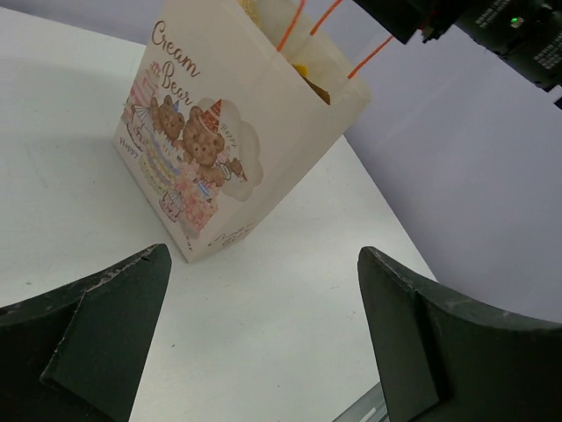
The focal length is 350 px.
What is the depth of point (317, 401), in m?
0.434
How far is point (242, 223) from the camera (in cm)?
42.3
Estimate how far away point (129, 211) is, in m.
0.431
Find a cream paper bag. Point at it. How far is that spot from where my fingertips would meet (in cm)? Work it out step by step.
Where the fingertips would meet: at (262, 253), depth: about 14.9 cm
Cream paper bag: at (223, 127), depth: about 32.9 cm
Forward = object depth - fingertip depth = 32.9 - 14.9 = 18.0 cm
Right of the fingertips: about -4.3 cm
Down from the fingertips: about -9.9 cm
Distance = sqrt(forward^2 + right^2 + down^2) = sqrt(18.0^2 + (-4.3)^2 + (-9.9)^2) = 21.0 cm
